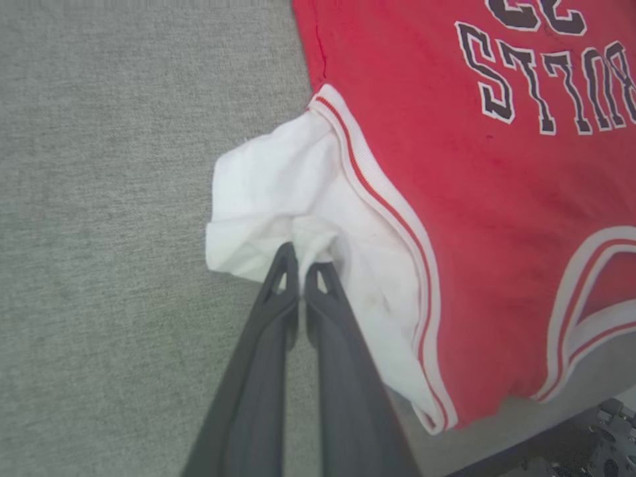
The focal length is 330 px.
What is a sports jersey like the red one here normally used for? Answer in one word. Wearing
Could you figure out which of the spot at pixel (501, 417) and the point at (627, 440) is farther away? The point at (627, 440).
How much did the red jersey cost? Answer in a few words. Can't tell from the photo.
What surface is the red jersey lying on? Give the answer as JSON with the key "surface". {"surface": "grey fabric-like surface"}
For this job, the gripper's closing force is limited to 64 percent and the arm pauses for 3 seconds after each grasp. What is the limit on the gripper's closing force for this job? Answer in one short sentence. The closing force is limited to 64 percent.
